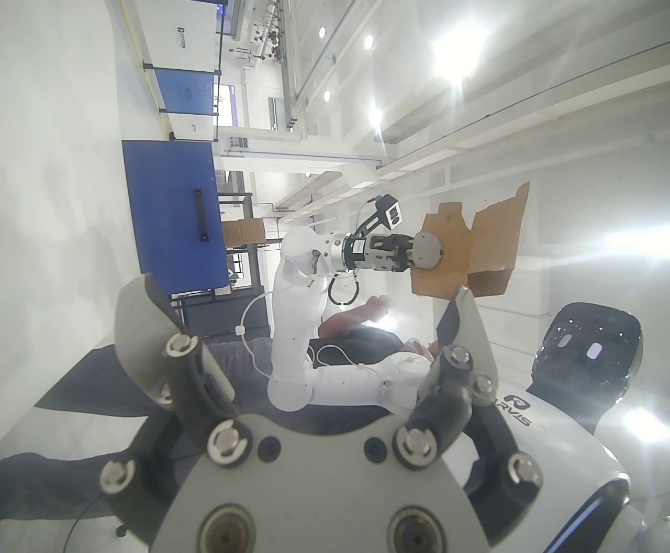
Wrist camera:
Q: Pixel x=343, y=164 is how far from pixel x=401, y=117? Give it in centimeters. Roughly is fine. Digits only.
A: 191
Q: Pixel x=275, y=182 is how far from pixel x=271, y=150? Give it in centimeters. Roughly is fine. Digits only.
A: 134
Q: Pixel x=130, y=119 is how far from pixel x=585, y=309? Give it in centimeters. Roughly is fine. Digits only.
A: 418
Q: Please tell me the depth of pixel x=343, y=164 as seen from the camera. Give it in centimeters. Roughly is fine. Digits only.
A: 653
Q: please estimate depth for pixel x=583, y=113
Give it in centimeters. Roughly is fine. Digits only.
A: 325
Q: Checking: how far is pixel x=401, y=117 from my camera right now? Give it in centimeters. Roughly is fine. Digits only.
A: 497
